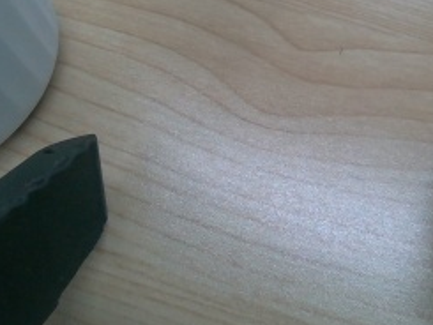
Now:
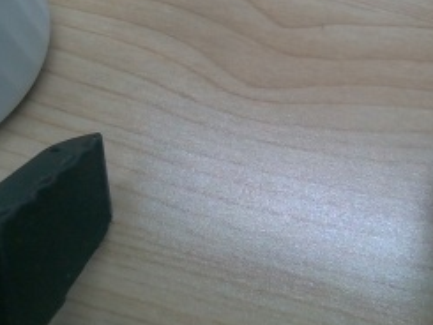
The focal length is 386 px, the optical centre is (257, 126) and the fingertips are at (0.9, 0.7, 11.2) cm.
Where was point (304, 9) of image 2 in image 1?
[323, 31]
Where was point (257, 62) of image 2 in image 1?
[271, 87]
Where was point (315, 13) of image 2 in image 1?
[334, 36]
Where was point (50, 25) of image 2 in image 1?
[58, 38]
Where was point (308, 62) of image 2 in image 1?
[324, 89]
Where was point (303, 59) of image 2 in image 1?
[319, 85]
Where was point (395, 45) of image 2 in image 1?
[417, 73]
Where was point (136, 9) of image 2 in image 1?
[148, 25]
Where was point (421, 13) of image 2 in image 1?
out of view
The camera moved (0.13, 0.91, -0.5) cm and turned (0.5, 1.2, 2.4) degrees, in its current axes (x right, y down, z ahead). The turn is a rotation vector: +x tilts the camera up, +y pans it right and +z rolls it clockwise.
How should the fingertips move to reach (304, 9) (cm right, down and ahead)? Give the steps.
Same point in image 1: (323, 31)
Lens distortion: small
With the camera's turn undone = (323, 31) rotated by (-0.5, -1.2, -2.4) degrees = (311, 32)
Parallax in y = 32 - 9 = 23 px
Pixels from centre = 32 - 126 = -94 px
Depth = (focal length * move down - pixels from centre * move ahead) / parallax = (386 * 0.91 - (-94) * (-0.5)) / 23 = (351.26 - 47) / 23 = 304.26 / 23 = 13.2 cm
Right of the camera = (x - centre x) * depth / focal length = (304 - 257) * 13.2 / 386 = 1.6 cm
Down from the camera = (y - centre y) * depth / focal length = (9 - 126) * 13.2 / 386 = -4.0 cm
Offset = (right, down, depth) - fingertips = (1.6, -4.0, 13.2) - (0.9, 0.7, 11.2) = (0.7, -4.7, 2.0) cm
If I closed now, would that point be between the fingertips? no
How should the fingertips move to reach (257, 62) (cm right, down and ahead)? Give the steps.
Same point in image 1: (271, 87)
Lens distortion: small
With the camera's turn undone = (271, 87) rotated by (-0.5, -1.2, -2.4) degrees = (261, 90)
Parallax in y = 90 - 62 = 28 px
Pixels from centre = 90 - 126 = -36 px
Depth = (focal length * move down - pixels from centre * move ahead) / parallax = (386 * 0.91 - (-36) * (-0.5)) / 28 = (351.26 - 18) / 28 = 333.26 / 28 = 11.9 cm
Right of the camera = (x - centre x) * depth / focal length = (257 - 257) * 11.9 / 386 = 0.0 cm
Down from the camera = (y - centre y) * depth / focal length = (62 - 126) * 11.9 / 386 = -2.0 cm
Offset = (right, down, depth) - fingertips = (0.0, -2.0, 11.9) - (0.9, 0.7, 11.2) = (-0.9, -2.7, 0.7) cm
If I closed now, would that point be between the fingertips? no
